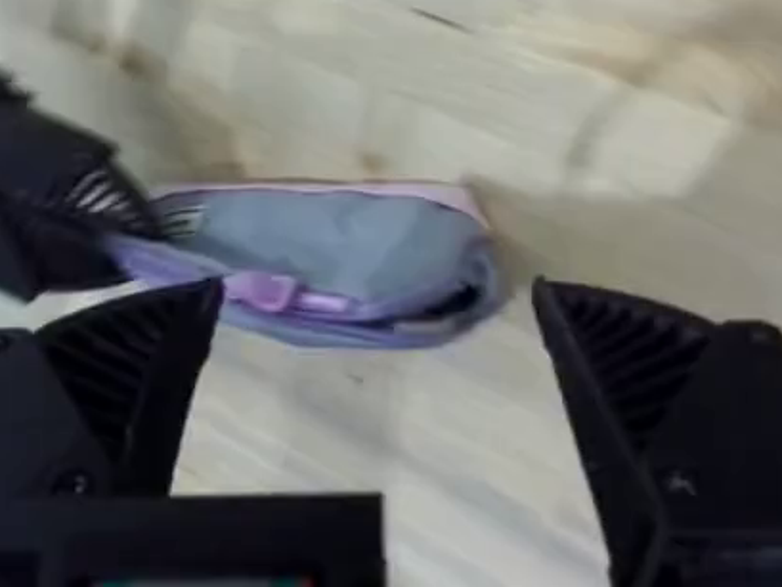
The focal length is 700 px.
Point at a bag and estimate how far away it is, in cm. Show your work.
Position in the image: (356, 268)
Edge pixels: (117, 261), (495, 267)
Size in the image = sqrt((495 - 117)^2 + (267 - 261)^2) = 378 px
Physical size: about 18.8 cm
Depth = focal length * physical size / size in the image = 700 * 18.8 / 378 = 34.8 cm
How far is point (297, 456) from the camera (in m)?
0.45
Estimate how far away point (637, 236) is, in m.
0.34
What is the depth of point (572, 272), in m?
0.36
